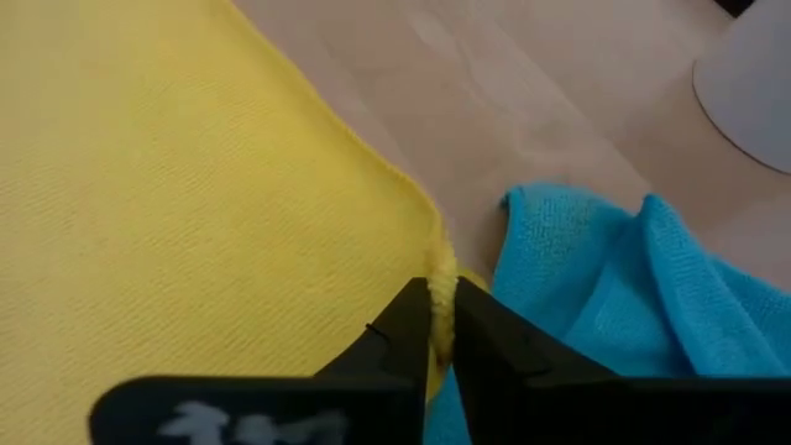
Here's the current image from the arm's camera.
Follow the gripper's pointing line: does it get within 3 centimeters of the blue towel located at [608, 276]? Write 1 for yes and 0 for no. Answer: 0
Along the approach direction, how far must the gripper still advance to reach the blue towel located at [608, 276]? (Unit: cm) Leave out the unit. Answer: 3.6
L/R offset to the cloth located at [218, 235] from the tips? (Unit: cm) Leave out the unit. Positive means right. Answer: -7.3
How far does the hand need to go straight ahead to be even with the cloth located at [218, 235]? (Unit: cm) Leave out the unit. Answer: 3.5
